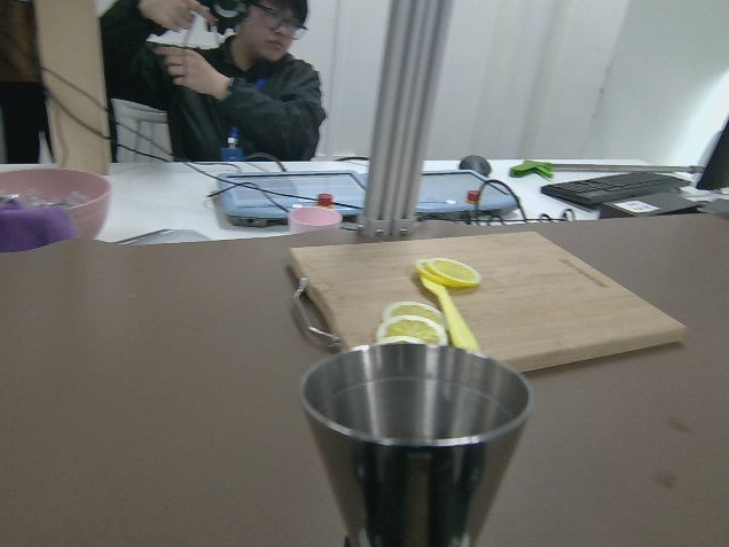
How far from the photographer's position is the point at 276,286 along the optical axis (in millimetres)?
537

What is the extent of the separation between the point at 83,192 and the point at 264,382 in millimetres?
573

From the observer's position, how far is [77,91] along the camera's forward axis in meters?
1.018

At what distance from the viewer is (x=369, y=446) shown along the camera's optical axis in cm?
14.7

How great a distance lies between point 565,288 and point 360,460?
457 mm

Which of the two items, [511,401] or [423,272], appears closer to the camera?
[511,401]

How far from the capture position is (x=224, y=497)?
1.009 feet

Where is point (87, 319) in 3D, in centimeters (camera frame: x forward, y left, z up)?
(45.2, 23.5, -3.9)

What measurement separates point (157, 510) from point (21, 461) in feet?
0.309

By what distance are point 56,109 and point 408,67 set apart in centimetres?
77.8

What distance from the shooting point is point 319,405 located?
0.618 ft

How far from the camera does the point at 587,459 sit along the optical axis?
36.2cm

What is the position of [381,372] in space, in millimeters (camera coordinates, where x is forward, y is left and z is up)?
(208, -6, -38)

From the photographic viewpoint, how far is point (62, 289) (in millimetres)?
491

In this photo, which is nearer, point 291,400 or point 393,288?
point 291,400

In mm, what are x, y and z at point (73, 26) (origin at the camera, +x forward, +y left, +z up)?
(973, 532, 451)

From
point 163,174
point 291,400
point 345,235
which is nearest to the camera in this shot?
point 291,400

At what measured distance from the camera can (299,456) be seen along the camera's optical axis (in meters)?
0.340

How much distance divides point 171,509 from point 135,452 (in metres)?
0.053

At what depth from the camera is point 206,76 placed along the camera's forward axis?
1197 mm

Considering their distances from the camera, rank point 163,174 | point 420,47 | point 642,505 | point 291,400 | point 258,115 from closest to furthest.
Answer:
point 642,505
point 291,400
point 420,47
point 163,174
point 258,115

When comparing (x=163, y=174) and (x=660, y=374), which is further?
(x=163, y=174)

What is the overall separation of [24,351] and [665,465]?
47.5cm
